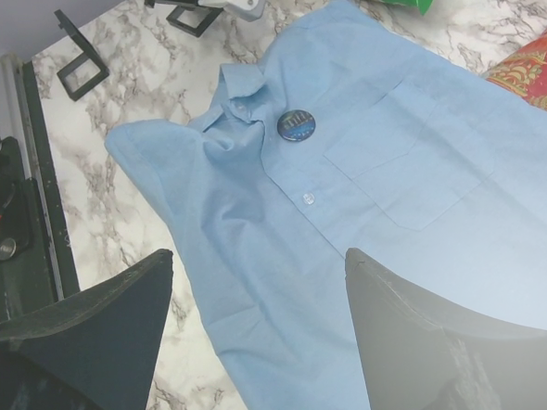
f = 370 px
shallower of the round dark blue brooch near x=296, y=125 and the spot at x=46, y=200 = round dark blue brooch near x=296, y=125
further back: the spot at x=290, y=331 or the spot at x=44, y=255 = spot at x=44, y=255
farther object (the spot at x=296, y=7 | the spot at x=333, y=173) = spot at x=296, y=7
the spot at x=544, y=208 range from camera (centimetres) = 31.6
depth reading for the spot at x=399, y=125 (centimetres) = 37.1
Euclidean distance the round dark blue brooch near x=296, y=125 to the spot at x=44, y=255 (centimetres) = 36.4
